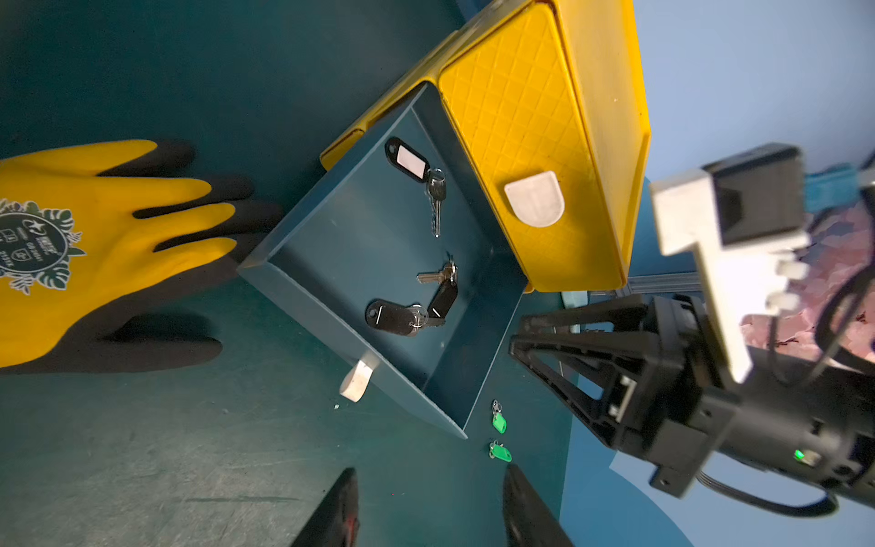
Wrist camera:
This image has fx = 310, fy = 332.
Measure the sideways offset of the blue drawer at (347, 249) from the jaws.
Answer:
58 millimetres to the left, roughly.
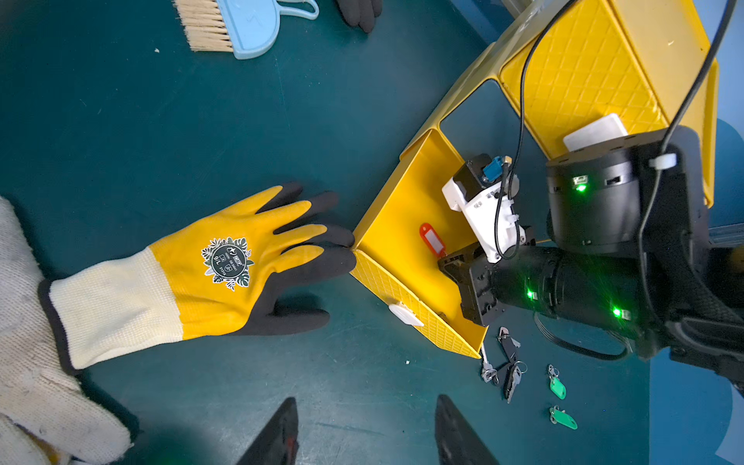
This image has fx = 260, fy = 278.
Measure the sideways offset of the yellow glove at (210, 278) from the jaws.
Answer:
128 millimetres to the left, roughly.
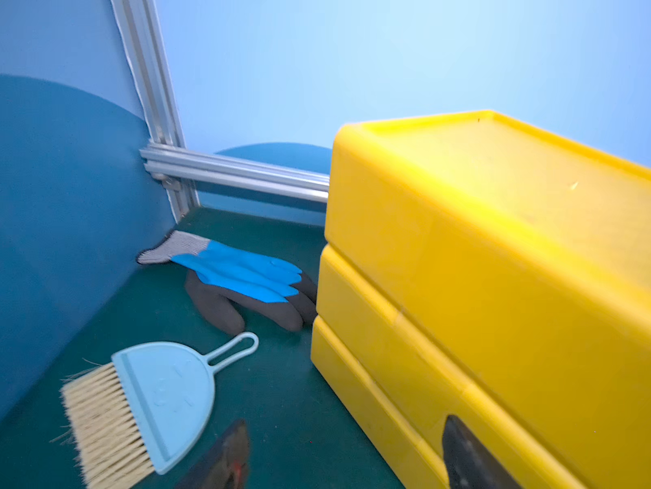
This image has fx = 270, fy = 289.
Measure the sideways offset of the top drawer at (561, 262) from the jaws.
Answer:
75 millimetres to the right, roughly.
